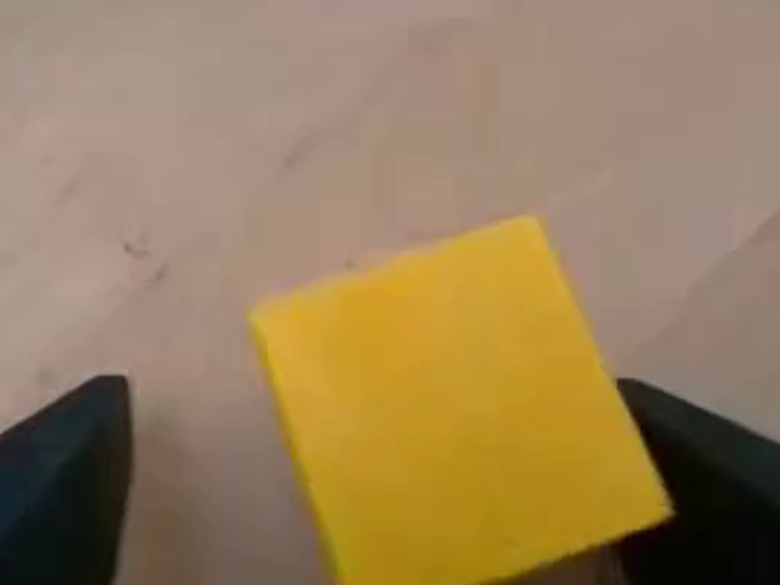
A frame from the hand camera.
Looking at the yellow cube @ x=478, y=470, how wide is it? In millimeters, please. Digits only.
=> 28
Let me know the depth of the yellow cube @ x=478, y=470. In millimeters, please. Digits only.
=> 81
